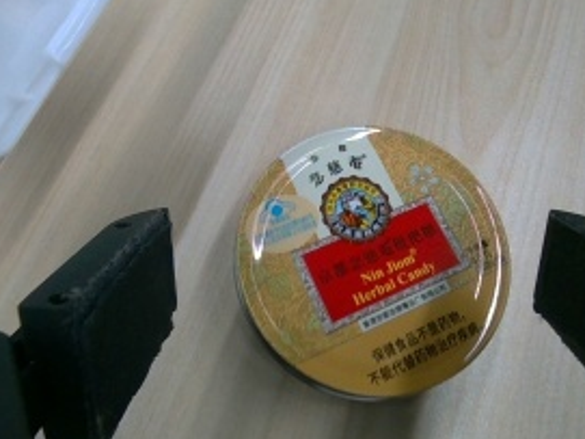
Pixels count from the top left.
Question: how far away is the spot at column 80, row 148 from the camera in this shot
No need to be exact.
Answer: 15 centimeters.

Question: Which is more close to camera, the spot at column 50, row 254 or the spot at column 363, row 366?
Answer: The spot at column 363, row 366.

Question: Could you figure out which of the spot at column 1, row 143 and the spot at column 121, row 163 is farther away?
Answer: The spot at column 121, row 163.

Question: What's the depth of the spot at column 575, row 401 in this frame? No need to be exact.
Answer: 13 centimeters.

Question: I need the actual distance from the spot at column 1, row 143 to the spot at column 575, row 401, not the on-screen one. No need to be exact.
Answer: 16 centimeters.

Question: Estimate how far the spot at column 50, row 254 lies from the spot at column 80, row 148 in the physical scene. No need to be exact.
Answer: 3 centimeters.

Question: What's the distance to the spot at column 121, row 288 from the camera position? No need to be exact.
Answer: 7 centimeters.

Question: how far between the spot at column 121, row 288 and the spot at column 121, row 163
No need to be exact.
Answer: 8 centimeters.

